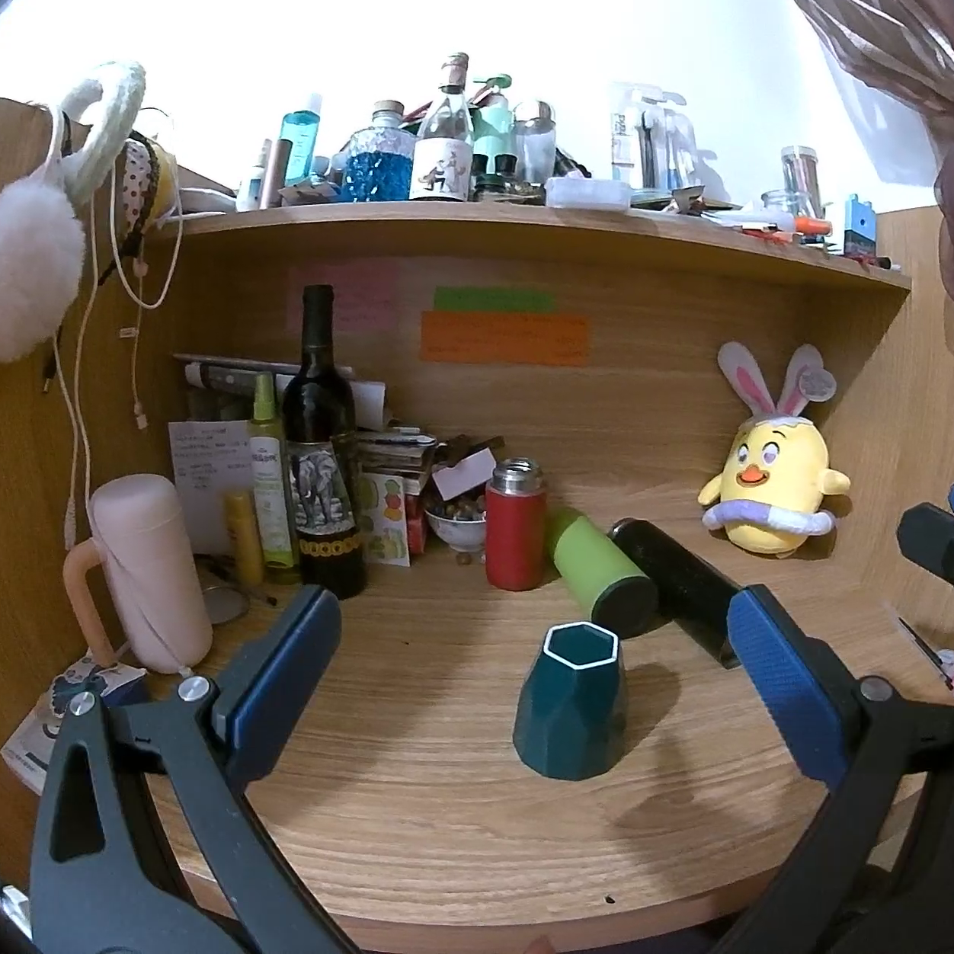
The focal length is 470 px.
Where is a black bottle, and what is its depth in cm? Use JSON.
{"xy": [680, 585], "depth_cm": 38.9}
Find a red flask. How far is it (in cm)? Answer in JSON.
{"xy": [514, 523], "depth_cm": 44.1}
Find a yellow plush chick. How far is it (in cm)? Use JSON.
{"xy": [768, 488], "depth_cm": 50.2}
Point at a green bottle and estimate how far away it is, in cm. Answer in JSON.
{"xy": [601, 577], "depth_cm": 38.9}
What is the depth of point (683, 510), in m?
0.644
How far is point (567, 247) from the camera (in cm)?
42.3
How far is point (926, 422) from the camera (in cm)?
36.7
